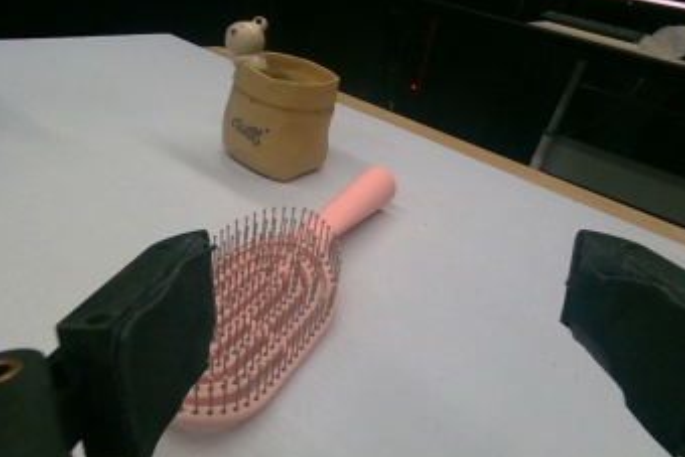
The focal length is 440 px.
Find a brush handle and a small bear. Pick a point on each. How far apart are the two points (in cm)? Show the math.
Brush handle: at (365, 196), depth: about 28.8 cm
Small bear: at (246, 31), depth: about 30.0 cm
Difference across the image: about 14.0 cm
Depth difference = 30.0 - 28.8 = 1.2 cm
Distance = sqrt(difference across the image^2 + depth difference^2) = sqrt(14.0^2 + 1.2^2) = 14.1 cm
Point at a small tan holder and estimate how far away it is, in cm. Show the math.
Location: (279, 111)
Edges: (228, 106), (326, 126)
Apparent span = sqrt((326 - 228)^2 + (126 - 106)^2) = 100 px
Real span: about 7.5 cm
Depth = focal length * real span / apparent span = 440 * 7.5 / 100 = 33.0 cm
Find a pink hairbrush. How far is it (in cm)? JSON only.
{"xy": [275, 256], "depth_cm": 23.4}
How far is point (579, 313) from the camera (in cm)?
8.7
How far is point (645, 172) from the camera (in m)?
1.522
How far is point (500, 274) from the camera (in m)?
0.285
